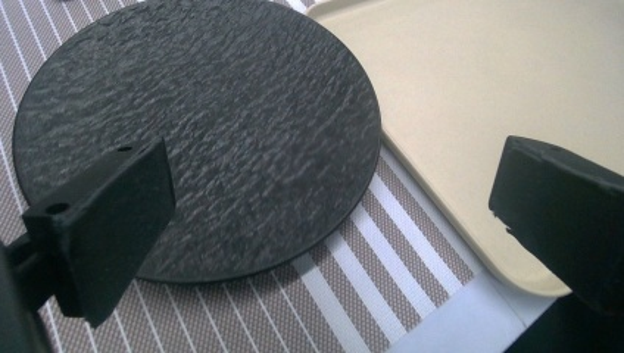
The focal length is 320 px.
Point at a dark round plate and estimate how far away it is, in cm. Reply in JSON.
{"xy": [224, 77], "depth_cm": 21.6}
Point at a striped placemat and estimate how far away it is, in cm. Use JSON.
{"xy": [348, 297], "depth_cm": 17.4}
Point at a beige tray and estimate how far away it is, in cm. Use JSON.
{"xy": [487, 69], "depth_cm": 27.1}
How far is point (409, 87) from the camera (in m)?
0.249
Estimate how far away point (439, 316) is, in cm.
17.7
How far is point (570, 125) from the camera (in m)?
0.256
